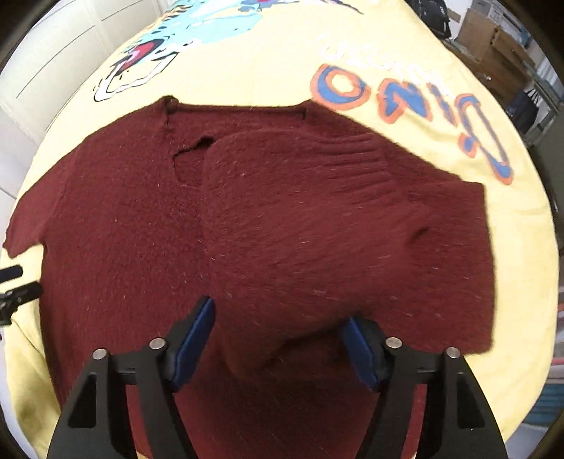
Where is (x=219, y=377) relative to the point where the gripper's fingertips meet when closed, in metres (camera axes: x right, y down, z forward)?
(-0.045, 0.065, 0.006)

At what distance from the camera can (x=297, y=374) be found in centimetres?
12.6

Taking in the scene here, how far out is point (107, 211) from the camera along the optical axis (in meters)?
0.176

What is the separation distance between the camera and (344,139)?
0.164 metres

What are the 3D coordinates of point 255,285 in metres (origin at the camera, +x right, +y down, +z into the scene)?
(-0.012, 0.022, 0.105)

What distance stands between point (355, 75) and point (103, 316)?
416 millimetres

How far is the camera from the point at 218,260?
0.377ft

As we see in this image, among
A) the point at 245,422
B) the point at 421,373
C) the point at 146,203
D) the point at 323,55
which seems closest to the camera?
the point at 421,373

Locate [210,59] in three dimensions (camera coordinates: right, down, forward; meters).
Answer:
(-0.118, -0.313, 0.264)

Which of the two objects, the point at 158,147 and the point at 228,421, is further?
the point at 158,147

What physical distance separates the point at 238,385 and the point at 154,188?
18.3cm

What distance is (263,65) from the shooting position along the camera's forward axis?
0.240m

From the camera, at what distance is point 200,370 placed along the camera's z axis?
13.7 cm

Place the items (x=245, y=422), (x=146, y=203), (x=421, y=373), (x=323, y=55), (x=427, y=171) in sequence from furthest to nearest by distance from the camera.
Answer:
1. (x=323, y=55)
2. (x=146, y=203)
3. (x=427, y=171)
4. (x=245, y=422)
5. (x=421, y=373)

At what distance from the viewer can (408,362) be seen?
59 millimetres

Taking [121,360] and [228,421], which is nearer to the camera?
[121,360]

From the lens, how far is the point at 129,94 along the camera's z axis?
260 mm

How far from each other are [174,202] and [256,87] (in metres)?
0.177

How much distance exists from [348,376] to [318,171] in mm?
149

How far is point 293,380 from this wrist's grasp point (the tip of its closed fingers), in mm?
62

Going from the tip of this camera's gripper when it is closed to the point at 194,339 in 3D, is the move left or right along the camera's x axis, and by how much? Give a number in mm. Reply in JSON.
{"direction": "left", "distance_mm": 36}

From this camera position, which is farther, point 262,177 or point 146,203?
point 146,203

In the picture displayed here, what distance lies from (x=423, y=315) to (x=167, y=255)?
0.206m

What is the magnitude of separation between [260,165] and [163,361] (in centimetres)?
12.8

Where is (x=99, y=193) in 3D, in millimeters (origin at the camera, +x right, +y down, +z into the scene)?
(-205, -54, 182)

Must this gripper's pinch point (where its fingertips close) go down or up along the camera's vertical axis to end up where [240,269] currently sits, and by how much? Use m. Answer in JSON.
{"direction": "up", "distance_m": 0.022}

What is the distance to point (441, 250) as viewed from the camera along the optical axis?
136 mm
